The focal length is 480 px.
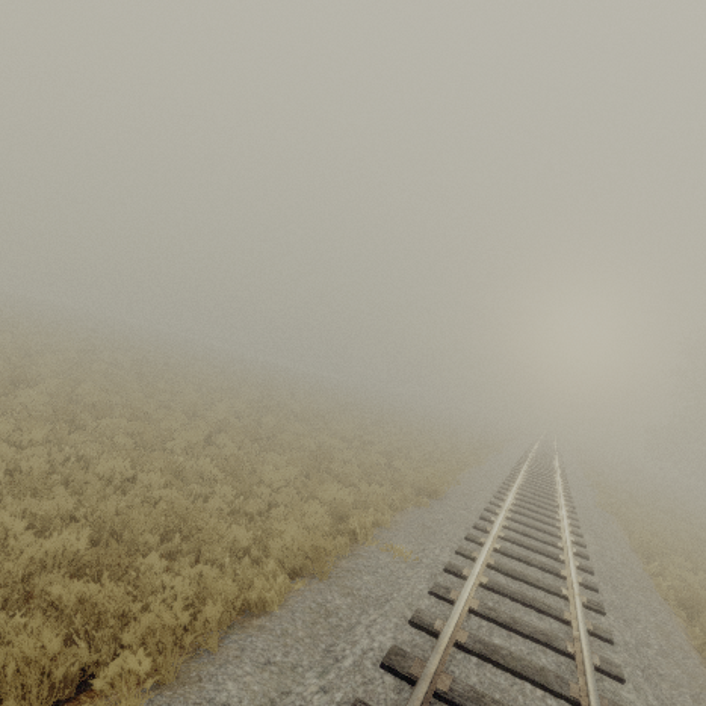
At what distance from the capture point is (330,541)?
7269 mm

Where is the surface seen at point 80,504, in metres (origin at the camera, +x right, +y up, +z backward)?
(-4.22, -2.35, -7.64)

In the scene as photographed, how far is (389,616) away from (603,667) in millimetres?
2761

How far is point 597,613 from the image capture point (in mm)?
8079

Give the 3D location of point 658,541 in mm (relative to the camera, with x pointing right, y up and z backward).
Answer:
(9781, -6066, -15794)

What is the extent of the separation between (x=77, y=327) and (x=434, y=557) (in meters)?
33.1

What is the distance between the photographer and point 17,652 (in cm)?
404

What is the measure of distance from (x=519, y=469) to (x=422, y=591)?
57.0ft

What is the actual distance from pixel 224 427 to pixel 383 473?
207 inches

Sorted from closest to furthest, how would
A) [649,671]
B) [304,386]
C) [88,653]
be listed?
[88,653] → [649,671] → [304,386]

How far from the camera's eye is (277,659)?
492 cm

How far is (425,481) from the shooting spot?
1402 cm

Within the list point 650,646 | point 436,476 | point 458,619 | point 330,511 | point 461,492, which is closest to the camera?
point 458,619

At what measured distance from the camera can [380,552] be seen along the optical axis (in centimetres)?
846

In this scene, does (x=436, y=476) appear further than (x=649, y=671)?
Yes

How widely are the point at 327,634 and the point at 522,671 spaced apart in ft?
7.26

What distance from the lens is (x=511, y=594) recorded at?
25.2 ft

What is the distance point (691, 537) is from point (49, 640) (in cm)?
2222

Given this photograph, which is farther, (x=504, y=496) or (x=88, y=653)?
(x=504, y=496)

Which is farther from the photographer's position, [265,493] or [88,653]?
[265,493]

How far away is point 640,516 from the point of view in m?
21.8
